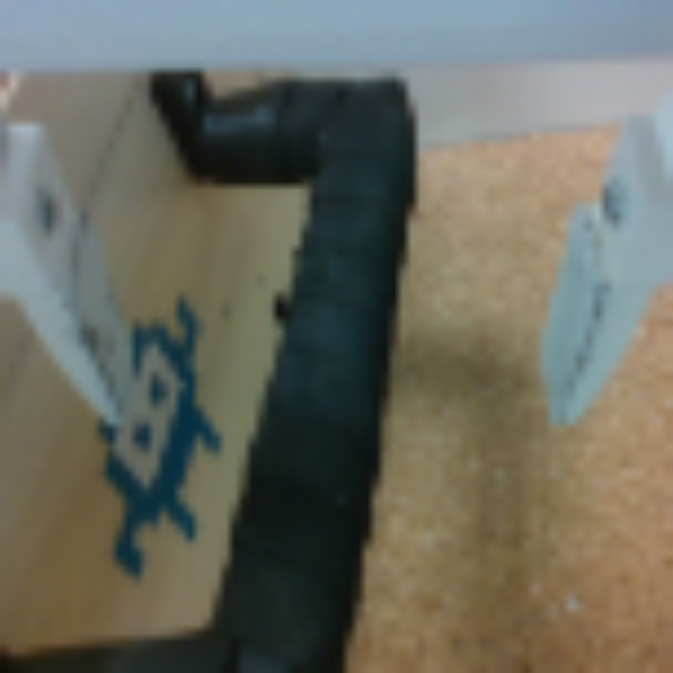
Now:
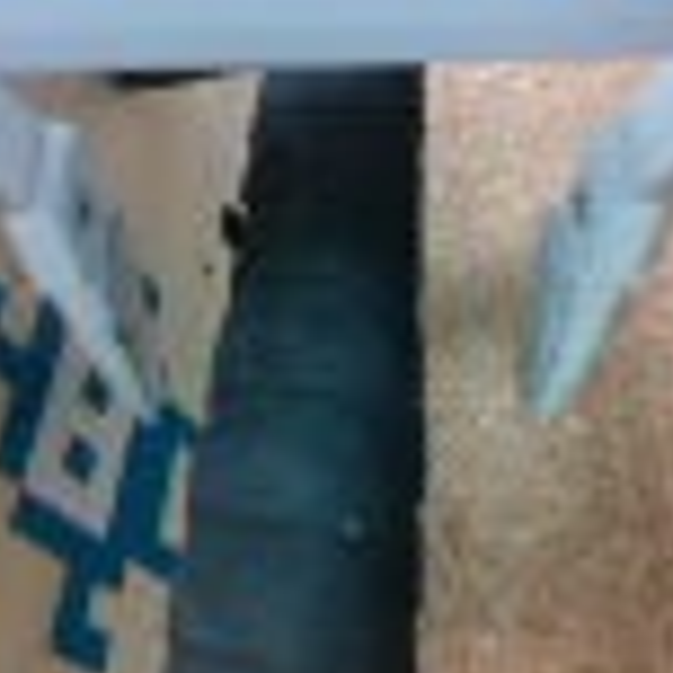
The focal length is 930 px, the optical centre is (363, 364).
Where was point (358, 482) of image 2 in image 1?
[345, 475]
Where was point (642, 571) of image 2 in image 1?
[505, 571]
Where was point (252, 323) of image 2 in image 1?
[293, 375]
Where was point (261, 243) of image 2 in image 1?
[302, 327]
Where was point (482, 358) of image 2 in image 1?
[416, 401]
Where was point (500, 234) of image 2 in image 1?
[443, 307]
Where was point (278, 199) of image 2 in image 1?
[315, 301]
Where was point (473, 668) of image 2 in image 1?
[376, 626]
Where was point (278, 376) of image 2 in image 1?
[307, 409]
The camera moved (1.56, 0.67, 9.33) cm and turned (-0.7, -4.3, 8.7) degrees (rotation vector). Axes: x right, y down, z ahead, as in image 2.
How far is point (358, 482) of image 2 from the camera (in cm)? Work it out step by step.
Same point in image 1: (345, 475)
Lens distortion: small
Corrected for the turn = (345, 475) rotated by (0.7, 4.3, -8.7) degrees = (431, 460)
Shift in x = 431 − 358 = 73 px
Pixels from centre = 431 − 363 = 68 px
Depth = (focal length × move right − pixels from centre × move ahead) / shift = (930 × 1.56 − 68 × 9.33) / 73 = (1450.8 − 634.44) / 73 = 816.36 / 73 = 11.2 cm
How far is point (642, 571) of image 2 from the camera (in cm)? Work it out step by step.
Same point in image 1: (505, 571)
Lens distortion: small
Corrected for the turn = (505, 571) rotated by (0.7, 4.3, -8.7) degrees = (606, 533)
Shift in y = 533 − 571 = -38 px
Pixels from centre = 533 − 364 = 169 px
Depth = (focal length × move down − pixels from centre × move ahead) / shift = (930 × 0.67 − 169 × 9.33) / (-38) = (623.1 − 1576.77) / (-38) = -953.67 / (-38) = 25.1 cm
